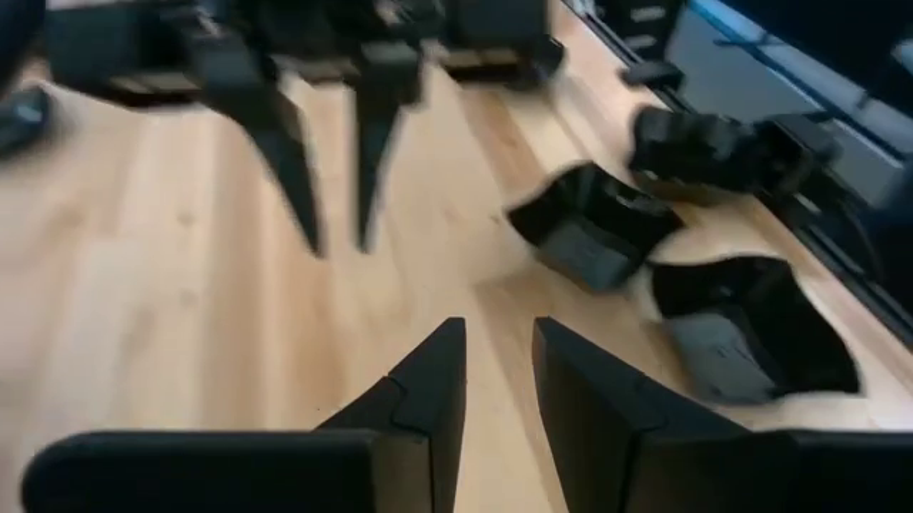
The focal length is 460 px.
### How far must I push the gripper forward so the fingertips line up with the glossy black teardrop plate @ (594, 225)? Use a full sentence.
Along where the gripper points, the separation between its tips and the glossy black teardrop plate @ (594, 225) is 22.2 centimetres.

### Q: lateral offset of the glossy black teardrop plate @ (594, 225) from the end effector's fingertips. Use a full sentence.
Seen from the wrist camera, the glossy black teardrop plate @ (594, 225) is offset from the fingertips by 8.5 centimetres to the right.

